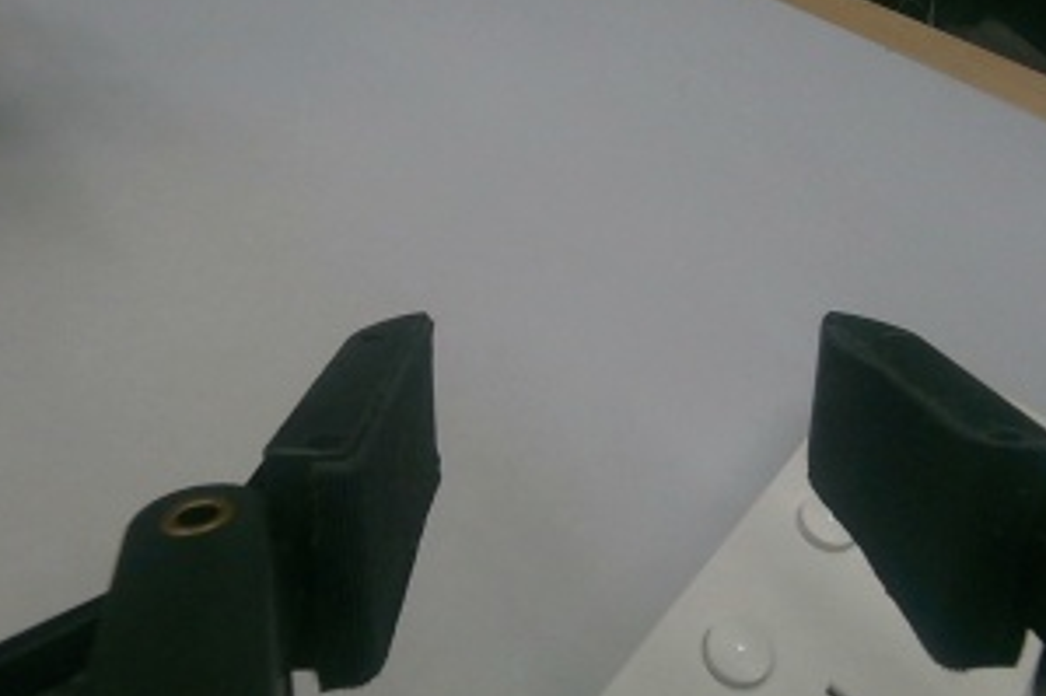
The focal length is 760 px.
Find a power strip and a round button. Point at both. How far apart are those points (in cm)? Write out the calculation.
Power strip: at (781, 659), depth ≈ 16.2 cm
Round button: at (736, 645), depth ≈ 16.2 cm
Gap in the image plane ≈ 1.0 cm
Depth gap = 16.2 - 16.2 = 0.0 cm
Total distance = √(gap in the image plane² + depth gap²) = √(1.0² + 0.0²) = 1.0 cm
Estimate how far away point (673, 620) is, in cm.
16.8
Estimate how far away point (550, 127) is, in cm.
36.8
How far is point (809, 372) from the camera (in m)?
0.265
